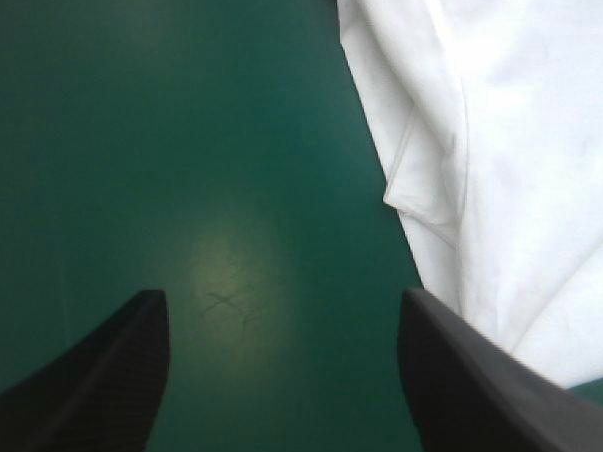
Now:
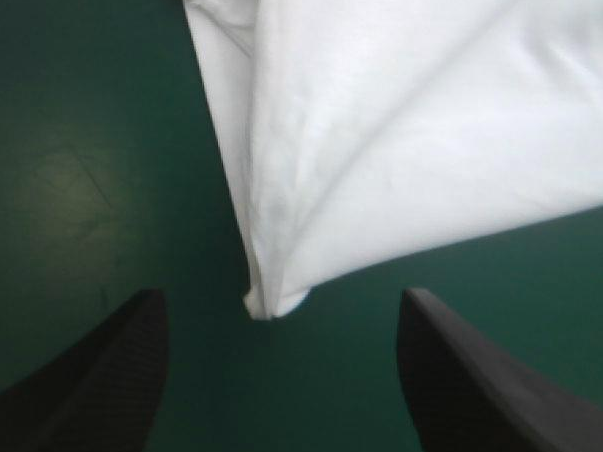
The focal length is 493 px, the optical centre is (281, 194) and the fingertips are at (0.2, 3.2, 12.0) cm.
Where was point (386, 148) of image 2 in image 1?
[566, 300]
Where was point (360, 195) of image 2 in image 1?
[546, 337]
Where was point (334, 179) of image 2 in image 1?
[525, 328]
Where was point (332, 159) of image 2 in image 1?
[522, 314]
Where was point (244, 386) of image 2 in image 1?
out of view
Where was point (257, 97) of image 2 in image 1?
[465, 282]
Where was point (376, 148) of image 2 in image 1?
[558, 301]
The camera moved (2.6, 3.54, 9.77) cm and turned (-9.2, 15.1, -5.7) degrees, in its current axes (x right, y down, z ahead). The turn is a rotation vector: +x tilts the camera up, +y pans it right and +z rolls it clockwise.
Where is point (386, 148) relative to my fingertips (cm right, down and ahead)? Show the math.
Match in image 1: (566, 300)
Lens distortion: small
Corrected for the turn = (566, 300) rotated by (9.2, -15.1, 5.7) degrees = (402, 231)
Disparity in y = 231 - 148 = 83 px
Pixels from centre = 231 - 194 = 37 px
Depth = (focal length * move down - pixels from centre * move ahead) / disparity = (493 * 3.54 - 37 * 9.77) / 83 = (1745.22 - 361.49) / 83 = 1383.73 / 83 = 16.7 cm
Right of the camera = (x - centre x) * depth / focal length = (386 - 281) * 16.7 / 493 = 3.6 cm
Down from the camera = (y - centre y) * depth / focal length = (148 - 194) * 16.7 / 493 = -1.6 cm
Offset = (right, down, depth) - fingertips = (3.6, -1.6, 16.7) - (0.2, 3.2, 12.0) = (3.4, -4.8, 4.7) cm
Would closing now pinch that exact spot? no
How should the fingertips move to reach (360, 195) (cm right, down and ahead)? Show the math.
Match in image 1: (546, 337)
Lens distortion: small
Corrected for the turn = (546, 337) rotated by (9.2, -15.1, 5.7) degrees = (381, 261)
Disparity in y = 261 - 195 = 66 px
Pixels from centre = 261 - 194 = 67 px
Depth = (focal length * move down - pixels from centre * move ahead) / disparity = (493 * 3.54 - 67 * 9.77) / 66 = (1745.22 - 654.59) / 66 = 1090.63 / 66 = 16.5 cm
Right of the camera = (x - centre x) * depth / focal length = (360 - 281) * 16.5 / 493 = 2.6 cm
Down from the camera = (y - centre y) * depth / focal length = (195 - 194) * 16.5 / 493 = 0.0 cm
Offset = (right, down, depth) - fingertips = (2.6, 0.0, 16.5) - (0.2, 3.2, 12.0) = (2.4, -3.2, 4.5) cm
Would closing now pinch that exact spot? no
